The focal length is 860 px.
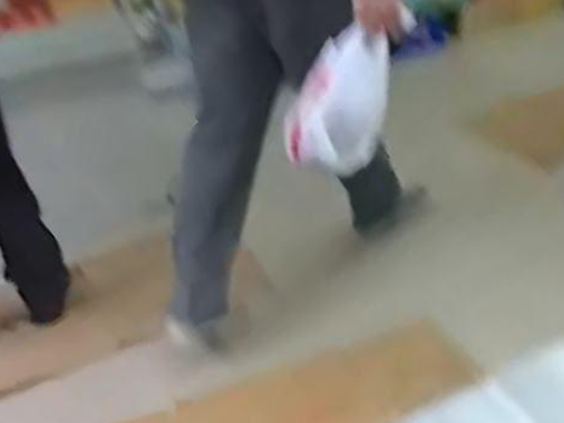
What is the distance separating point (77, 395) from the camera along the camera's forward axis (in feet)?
6.75

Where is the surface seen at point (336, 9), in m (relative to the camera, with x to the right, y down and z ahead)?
(0.103, -0.382, 1.621)

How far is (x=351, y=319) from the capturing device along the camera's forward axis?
2169 millimetres

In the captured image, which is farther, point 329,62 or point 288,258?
point 288,258

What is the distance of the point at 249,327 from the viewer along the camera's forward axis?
2087 mm

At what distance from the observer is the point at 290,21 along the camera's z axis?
172.6 cm

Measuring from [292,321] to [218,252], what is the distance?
266 mm

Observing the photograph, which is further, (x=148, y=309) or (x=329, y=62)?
(x=148, y=309)

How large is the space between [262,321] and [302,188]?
0.34 metres

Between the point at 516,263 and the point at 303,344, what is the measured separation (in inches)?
23.29

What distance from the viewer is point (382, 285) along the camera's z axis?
2.18 meters

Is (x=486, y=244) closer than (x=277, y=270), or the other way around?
(x=277, y=270)

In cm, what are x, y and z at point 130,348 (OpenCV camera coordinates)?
(-35.8, 32.5, 209.5)

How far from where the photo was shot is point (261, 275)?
207.5cm

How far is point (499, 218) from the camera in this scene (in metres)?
2.33

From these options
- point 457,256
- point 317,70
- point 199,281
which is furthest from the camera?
point 457,256

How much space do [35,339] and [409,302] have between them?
3.038 feet

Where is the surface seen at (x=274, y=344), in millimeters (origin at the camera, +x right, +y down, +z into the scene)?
(-17, 325, 2117)

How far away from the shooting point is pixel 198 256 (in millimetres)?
2029

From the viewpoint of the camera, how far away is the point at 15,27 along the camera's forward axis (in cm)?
234.0

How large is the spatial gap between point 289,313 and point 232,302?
0.495 feet

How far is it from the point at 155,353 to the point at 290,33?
0.81 m

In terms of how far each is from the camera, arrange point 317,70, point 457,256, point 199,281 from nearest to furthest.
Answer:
point 317,70 → point 199,281 → point 457,256
